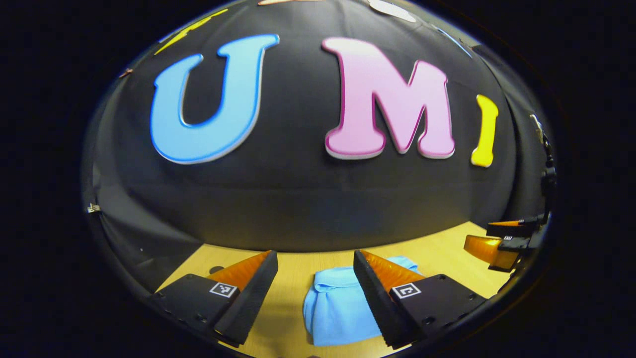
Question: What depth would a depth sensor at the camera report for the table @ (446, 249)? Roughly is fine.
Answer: Depth: 34 centimeters.

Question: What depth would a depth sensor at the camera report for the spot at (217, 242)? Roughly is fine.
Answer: Depth: 38 centimeters.

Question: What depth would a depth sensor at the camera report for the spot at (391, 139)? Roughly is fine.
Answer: Depth: 27 centimeters.

